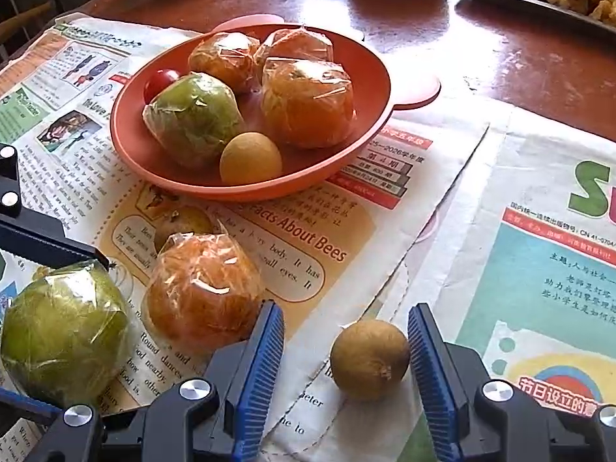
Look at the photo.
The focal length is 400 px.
Input: To shrink the gap between the green fruit at x=68, y=332 and the small brown round fruit at x=369, y=352, which way in the picture should the green fruit at x=68, y=332 be slid, left or right?
Output: right
Input: A tight bounding box around the green fruit at x=68, y=332 must grow to also include the small brown round fruit at x=369, y=352. Which side edge has to be pushed outward, the left or right one?
Output: right
